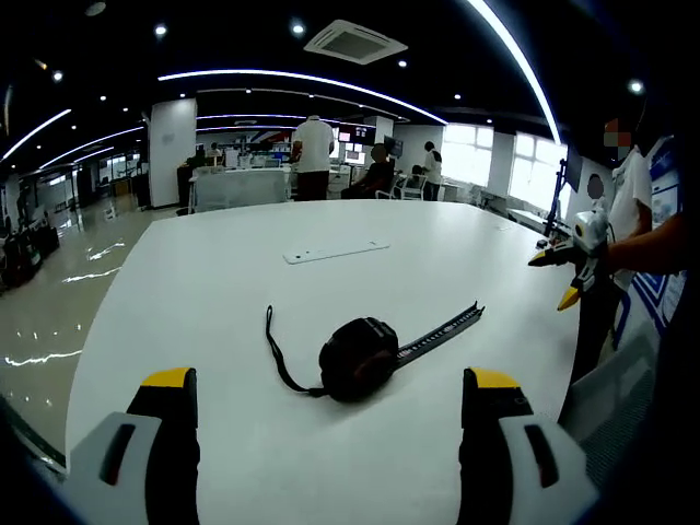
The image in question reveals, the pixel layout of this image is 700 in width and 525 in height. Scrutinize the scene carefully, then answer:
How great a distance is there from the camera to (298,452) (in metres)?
0.164

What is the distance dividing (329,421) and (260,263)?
383 millimetres

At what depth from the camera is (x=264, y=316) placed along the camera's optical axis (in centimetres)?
33.9

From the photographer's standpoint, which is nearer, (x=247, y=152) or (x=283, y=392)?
(x=283, y=392)

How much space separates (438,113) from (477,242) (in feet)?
20.133

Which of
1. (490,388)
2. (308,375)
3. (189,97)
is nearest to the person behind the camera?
(490,388)

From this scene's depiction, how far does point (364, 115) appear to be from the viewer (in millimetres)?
6176

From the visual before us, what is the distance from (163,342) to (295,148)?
3005 mm

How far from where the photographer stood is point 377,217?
966 mm

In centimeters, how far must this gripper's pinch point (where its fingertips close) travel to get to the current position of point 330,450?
12.9

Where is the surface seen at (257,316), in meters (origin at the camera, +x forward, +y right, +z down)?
(0.338, -0.131, 0.076)

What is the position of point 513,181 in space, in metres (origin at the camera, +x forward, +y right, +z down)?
(4.092, 4.118, -2.089)

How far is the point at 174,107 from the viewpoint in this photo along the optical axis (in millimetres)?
3466

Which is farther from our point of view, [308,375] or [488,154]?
[488,154]

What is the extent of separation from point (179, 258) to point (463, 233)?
1.042 m

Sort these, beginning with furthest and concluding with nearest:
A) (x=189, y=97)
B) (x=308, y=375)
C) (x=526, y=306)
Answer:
(x=189, y=97) → (x=526, y=306) → (x=308, y=375)

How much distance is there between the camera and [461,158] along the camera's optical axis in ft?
17.211

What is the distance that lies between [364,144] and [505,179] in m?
3.535

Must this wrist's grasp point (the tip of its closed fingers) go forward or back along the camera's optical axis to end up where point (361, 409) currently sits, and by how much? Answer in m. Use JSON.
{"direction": "forward", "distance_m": 0.101}

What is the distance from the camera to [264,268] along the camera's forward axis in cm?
47.6

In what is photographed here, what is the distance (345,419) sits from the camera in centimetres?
20.3

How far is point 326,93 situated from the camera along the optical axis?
4.554 metres

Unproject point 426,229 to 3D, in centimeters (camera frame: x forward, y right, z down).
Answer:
(88.4, 34.3, -15.9)

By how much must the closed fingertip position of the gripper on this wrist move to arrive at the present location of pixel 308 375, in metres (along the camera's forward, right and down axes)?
(0.137, -0.043, 0.070)

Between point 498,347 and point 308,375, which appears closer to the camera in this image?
point 308,375

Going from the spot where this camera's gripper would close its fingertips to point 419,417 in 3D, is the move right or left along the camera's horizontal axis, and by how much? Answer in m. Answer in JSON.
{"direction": "right", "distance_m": 0.082}

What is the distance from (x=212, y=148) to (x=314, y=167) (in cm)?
451.0
